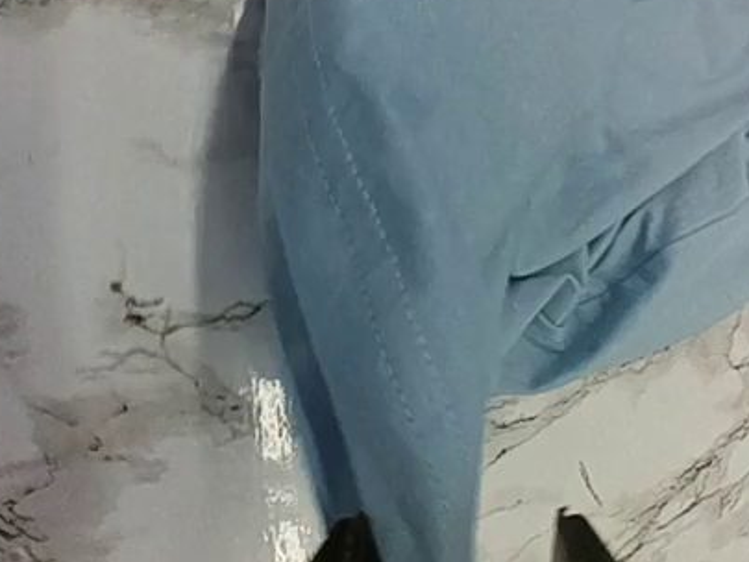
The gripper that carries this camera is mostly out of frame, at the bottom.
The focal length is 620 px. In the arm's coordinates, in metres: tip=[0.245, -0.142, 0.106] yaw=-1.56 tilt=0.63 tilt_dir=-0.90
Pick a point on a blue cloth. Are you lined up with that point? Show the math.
Blue cloth: at (607, 37)
Going straight down, the gripper lands at: (298, 385)
Offset right in the picture: about 0.116 m
Offset up in the picture: about 0.113 m
Picture right, in the arm's axes = (cos(yaw), sin(yaw)) = (cos(-1.56), sin(-1.56)) = (0.011, -1.000)
Picture up, in the arm's axes = (-sin(yaw), cos(yaw)) = (1.000, 0.011)
Move = offset right * picture right + offset up * picture up = 0.116 * (0.011, -1.000) + 0.113 * (1.000, 0.011) = (0.114, -0.115) m
Goal = tip + move = (0.245, -0.142) + (0.114, -0.115) = (0.359, -0.257) m
Length of the move = sqrt(0.114^2 + (-0.115)^2) = 0.162 m
Lined up (within 0.02 m)? 0.162 >= 0.02, so no
